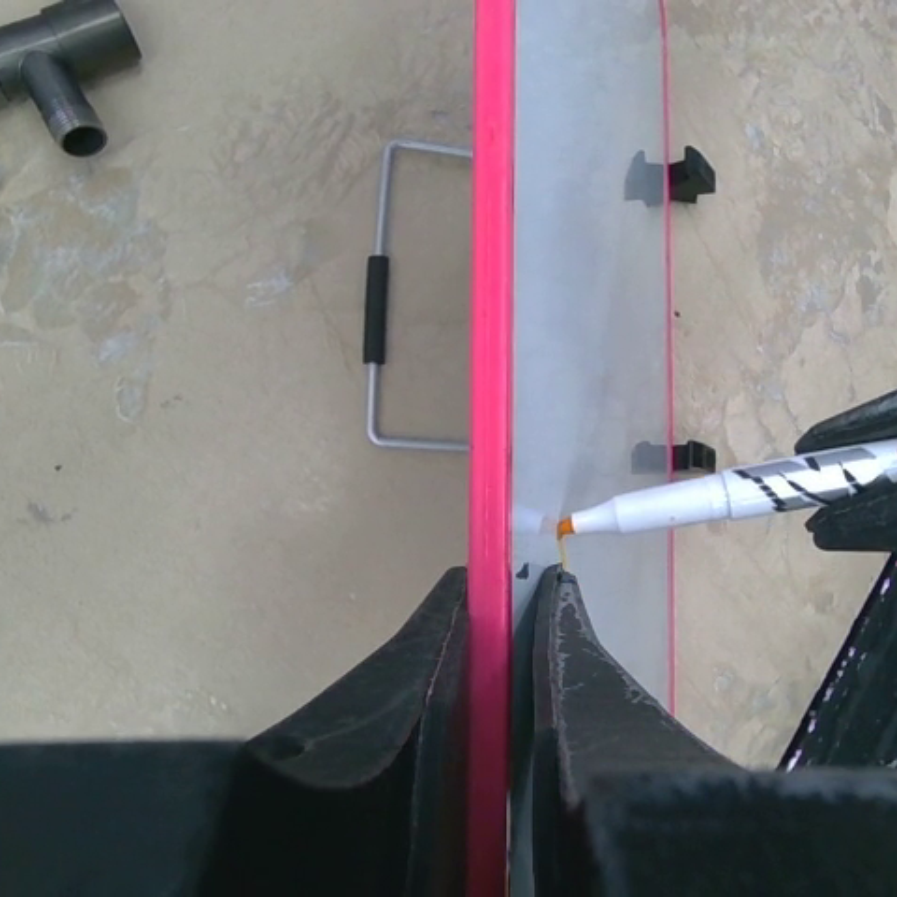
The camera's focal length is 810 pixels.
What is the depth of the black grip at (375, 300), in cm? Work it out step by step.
True size ≈ 5.3 cm
Endpoints: (373, 363), (378, 255)
Size in the image = √((378 - 373)² + (363 - 255)²) = 108 px
Distance from the camera = focal length · true size / size in the image = 810 · 5.3 / 108 = 39.8 cm
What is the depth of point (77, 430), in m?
0.346
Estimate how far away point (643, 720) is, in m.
0.084
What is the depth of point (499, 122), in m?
0.119
